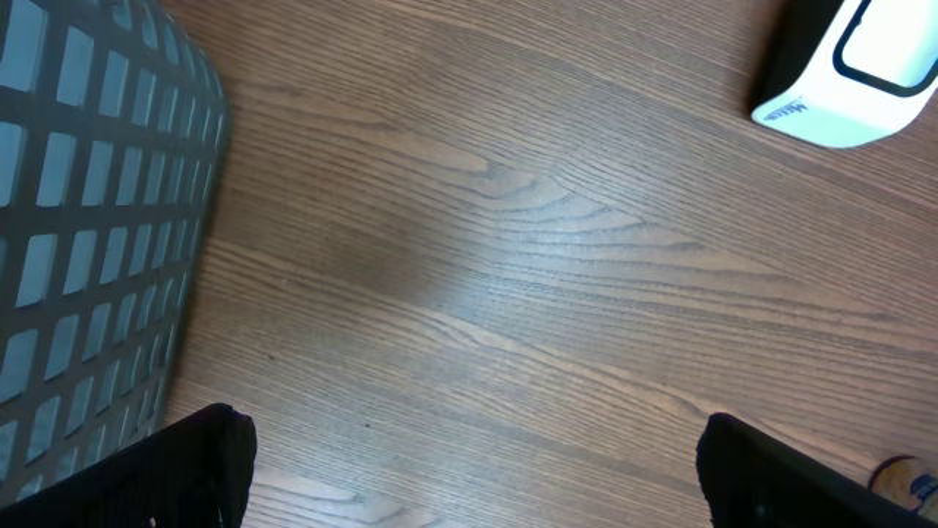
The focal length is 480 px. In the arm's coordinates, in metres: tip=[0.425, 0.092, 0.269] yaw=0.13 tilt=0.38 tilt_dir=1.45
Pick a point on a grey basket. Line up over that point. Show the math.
Grey basket: at (115, 107)
Spot straight below the gripper: (435, 277)
Gap right in the picture ≈ -0.131 m
Gap up in the picture ≈ 0.086 m
Picture right, in the arm's axes = (cos(yaw), sin(yaw)) = (cos(0.13), sin(0.13)) = (0.992, 0.130)
Picture up, in the arm's axes = (-sin(yaw), cos(yaw)) = (-0.130, 0.992)
Move = gap right × picture right + gap up × picture up = -0.131 × (0.992, 0.130) + 0.086 × (-0.130, 0.992) = (-0.141, 0.068) m
New position = tip + move = (0.425, 0.092) + (-0.141, 0.068) = (0.284, 0.160) m
Length of the move = √((-0.141)² + 0.068²) = 0.157 m
Lined up before moving (within 0.02 m)? 0.157 ≥ 0.02, so no
